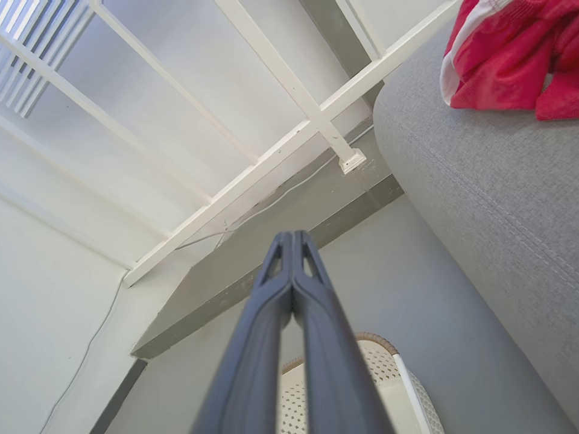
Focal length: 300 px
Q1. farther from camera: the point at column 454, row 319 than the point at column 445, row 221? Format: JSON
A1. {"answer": true}

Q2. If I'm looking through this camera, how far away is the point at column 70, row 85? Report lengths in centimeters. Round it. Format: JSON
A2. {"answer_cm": 66}

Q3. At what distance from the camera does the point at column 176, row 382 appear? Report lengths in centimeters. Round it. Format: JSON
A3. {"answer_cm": 89}

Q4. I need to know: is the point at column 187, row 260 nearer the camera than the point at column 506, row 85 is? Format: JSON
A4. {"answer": false}

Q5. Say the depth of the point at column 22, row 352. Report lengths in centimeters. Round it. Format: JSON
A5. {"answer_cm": 82}

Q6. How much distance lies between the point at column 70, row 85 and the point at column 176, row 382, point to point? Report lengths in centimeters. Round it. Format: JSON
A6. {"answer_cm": 86}

